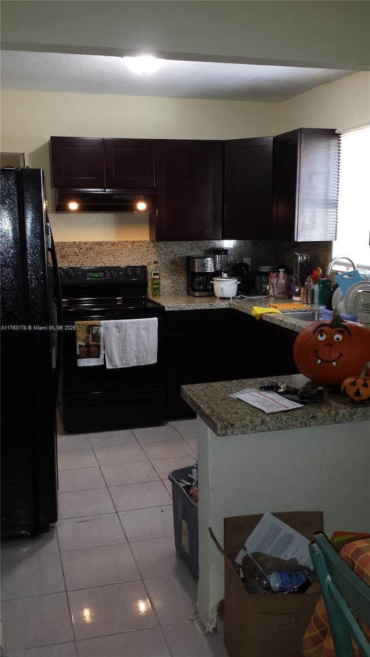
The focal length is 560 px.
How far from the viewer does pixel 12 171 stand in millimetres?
2596

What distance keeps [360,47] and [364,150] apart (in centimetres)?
130

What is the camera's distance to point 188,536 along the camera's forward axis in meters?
2.40

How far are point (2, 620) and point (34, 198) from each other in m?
1.78

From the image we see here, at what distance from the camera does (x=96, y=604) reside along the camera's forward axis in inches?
89.5

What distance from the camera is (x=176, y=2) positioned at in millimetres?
2426

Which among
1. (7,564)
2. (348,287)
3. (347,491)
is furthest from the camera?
(348,287)

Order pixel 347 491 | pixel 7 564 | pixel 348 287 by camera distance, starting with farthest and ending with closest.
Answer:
1. pixel 348 287
2. pixel 7 564
3. pixel 347 491

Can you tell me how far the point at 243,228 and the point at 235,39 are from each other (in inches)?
83.8

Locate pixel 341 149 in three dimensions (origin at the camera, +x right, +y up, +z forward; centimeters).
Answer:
(115, 132, 414)

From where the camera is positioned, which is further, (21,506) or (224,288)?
(224,288)

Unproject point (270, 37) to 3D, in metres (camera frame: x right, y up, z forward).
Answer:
(0.38, 1.31, 2.54)

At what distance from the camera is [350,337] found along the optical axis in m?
2.07

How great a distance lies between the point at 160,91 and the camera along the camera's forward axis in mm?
4395

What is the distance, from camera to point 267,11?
251 cm

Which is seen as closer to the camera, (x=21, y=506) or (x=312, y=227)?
(x=21, y=506)

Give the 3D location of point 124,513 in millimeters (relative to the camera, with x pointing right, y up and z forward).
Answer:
(-322, -980, 2986)

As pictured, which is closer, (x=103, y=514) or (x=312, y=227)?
(x=103, y=514)

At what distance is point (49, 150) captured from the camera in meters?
4.43

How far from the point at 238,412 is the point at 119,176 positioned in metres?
2.93

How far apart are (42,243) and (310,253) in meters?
2.54

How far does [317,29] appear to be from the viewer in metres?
2.58

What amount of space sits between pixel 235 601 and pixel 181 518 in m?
0.69
